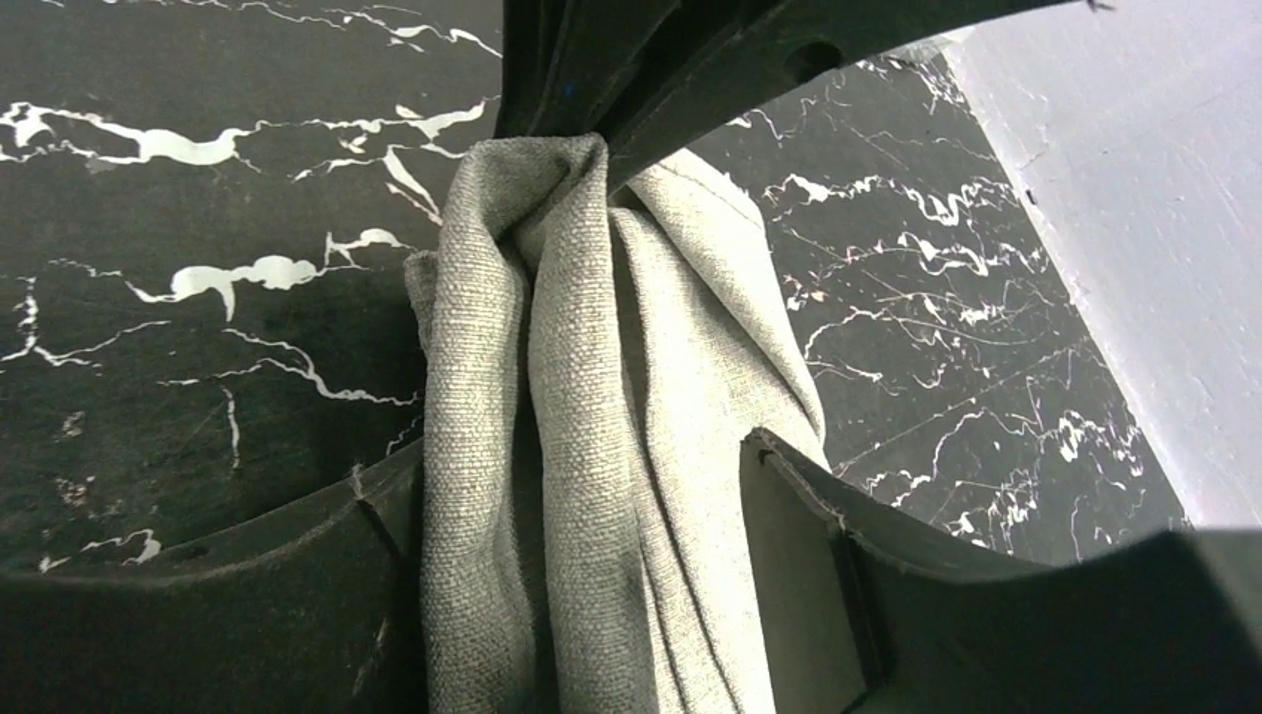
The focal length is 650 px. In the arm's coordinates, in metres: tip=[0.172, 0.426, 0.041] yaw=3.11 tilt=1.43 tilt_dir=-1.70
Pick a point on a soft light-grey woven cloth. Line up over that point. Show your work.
Soft light-grey woven cloth: at (615, 357)
Where the gripper would land: (542, 472)
Offset right in the picture ~ -0.019 m (measured parallel to the ground, though from here the point appears right of the landing spot)
Offset up in the picture ~ -0.001 m
Picture right, in the arm's axes = (cos(yaw), sin(yaw)) = (cos(3.11), sin(3.11)) = (-1.000, 0.032)
Picture up, in the arm's axes = (-sin(yaw), cos(yaw)) = (-0.032, -1.000)
Move = offset right * picture right + offset up * picture up = -0.019 * (-1.000, 0.032) + (-0.001) * (-0.032, -1.000) = (0.019, 0.000) m
Target = tip + move = (0.172, 0.426) + (0.019, 0.000) = (0.191, 0.426) m
Length of the move = sqrt(0.019**2 + 0.000**2) = 0.019 m
Lined up before moving (within 0.02 m)? 0.019 < 0.02, so yes
